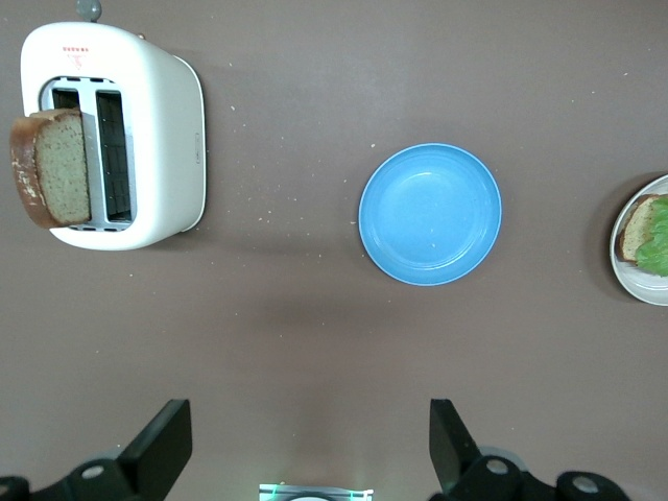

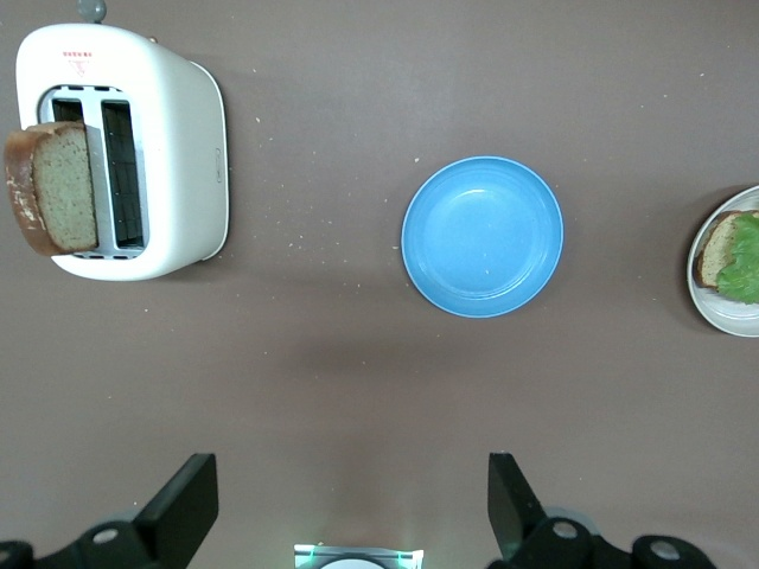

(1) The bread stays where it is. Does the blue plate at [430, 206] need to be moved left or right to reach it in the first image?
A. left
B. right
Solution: A.
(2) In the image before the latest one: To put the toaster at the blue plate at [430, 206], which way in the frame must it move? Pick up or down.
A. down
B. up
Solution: A.
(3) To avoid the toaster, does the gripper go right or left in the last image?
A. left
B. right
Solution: B.
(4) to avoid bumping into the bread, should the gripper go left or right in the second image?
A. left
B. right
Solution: B.
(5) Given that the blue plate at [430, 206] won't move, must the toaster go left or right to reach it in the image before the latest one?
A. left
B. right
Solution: B.
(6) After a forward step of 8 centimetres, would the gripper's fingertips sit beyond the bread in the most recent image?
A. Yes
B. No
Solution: B.
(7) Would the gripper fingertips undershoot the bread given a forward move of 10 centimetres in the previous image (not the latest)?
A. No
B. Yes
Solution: B.
